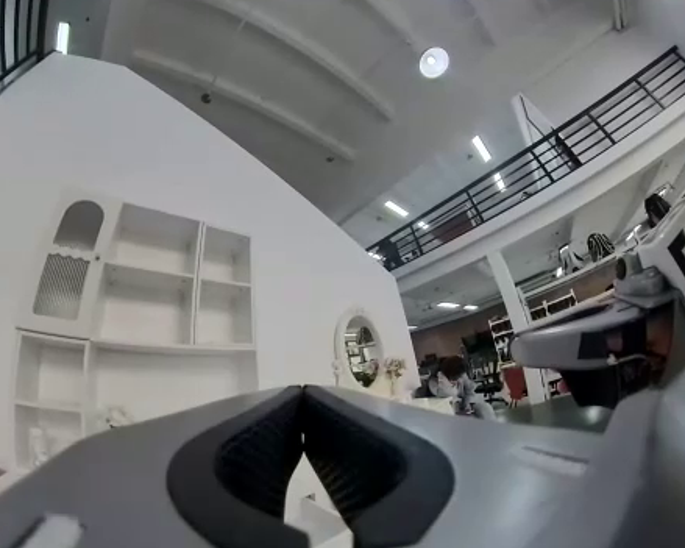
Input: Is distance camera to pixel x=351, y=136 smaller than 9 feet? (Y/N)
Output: N.
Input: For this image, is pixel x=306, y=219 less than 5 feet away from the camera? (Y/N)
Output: N.
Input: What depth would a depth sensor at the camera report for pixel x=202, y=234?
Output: The distance between the lens and pixel x=202, y=234 is 3.3 feet.
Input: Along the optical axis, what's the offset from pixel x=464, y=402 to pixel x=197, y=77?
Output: The distance from the camera to pixel x=197, y=77 exceeds that to pixel x=464, y=402 by 4.4 feet.
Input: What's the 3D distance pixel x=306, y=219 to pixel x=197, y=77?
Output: The distance from pixel x=306, y=219 to pixel x=197, y=77 is 13.9 feet.
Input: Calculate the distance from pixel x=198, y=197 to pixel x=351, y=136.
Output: distance from pixel x=198, y=197 to pixel x=351, y=136 is roughly 16.8 feet
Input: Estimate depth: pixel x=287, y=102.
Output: The depth of pixel x=287, y=102 is 14.3 feet.
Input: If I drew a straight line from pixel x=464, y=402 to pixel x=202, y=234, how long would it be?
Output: Taking depth into account, pixel x=464, y=402 and pixel x=202, y=234 are 7.7 feet apart.
